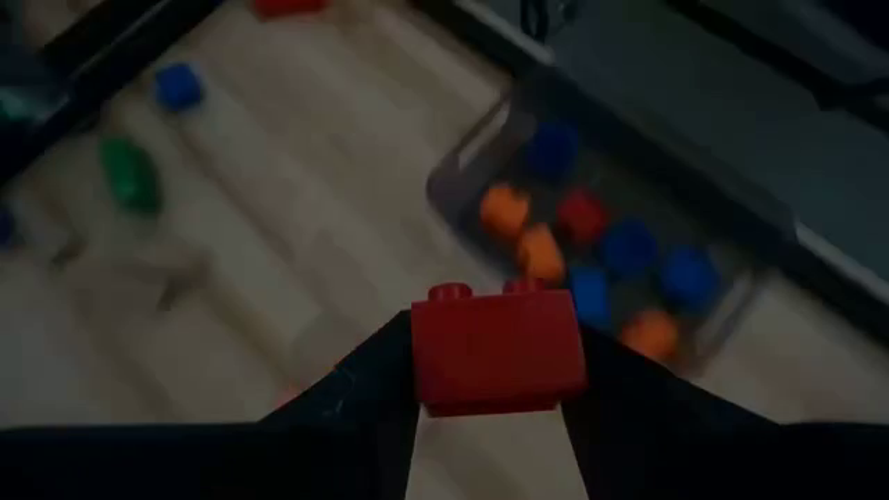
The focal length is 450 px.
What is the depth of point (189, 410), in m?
0.342
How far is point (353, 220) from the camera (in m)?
0.375
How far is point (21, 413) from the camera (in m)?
0.353
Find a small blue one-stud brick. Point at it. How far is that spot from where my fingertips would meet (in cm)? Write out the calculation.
Where the fingertips would meet: pixel (492, 329), depth ≈ 10.9 cm
Small blue one-stud brick: pixel (181, 92), depth ≈ 40.8 cm
Forward = object depth - fingertip depth = 40.8 - 10.9 = 29.9 cm
Right of the fingertips ≈ -25.4 cm
Down from the fingertips ≈ -16.4 cm
Total distance = sqrt(forward^2 + right^2 + down^2) = sqrt(29.9^2 + (-25.4)^2 + (-16.4)^2) = 42.5 cm
